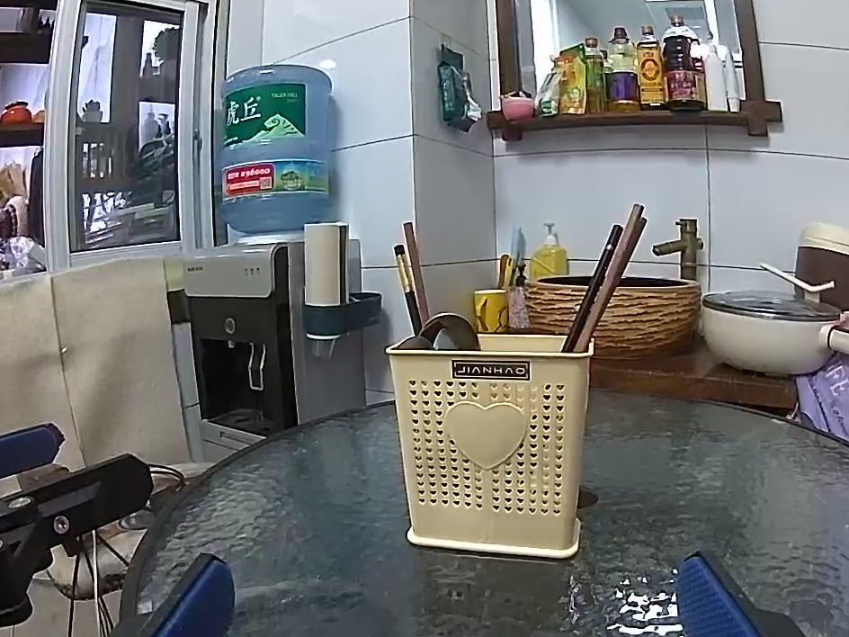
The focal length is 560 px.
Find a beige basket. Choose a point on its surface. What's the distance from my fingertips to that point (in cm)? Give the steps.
Where the fingertips would meet: at (456, 549), depth ≈ 12.9 cm
Beige basket: at (490, 421), depth ≈ 38.2 cm
Ahead = object depth − fingertip depth = 38.2 − 12.9 = 25.3 cm
Right of the fingertips ≈ 2.5 cm
Down from the fingertips ≈ -1.9 cm
Total distance = √(ahead² + right² + down²) = √(25.3² + 2.5² + (-1.9)²) = 25.5 cm
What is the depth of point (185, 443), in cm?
126.9
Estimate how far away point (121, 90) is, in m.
1.011
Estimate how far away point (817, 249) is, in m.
0.938
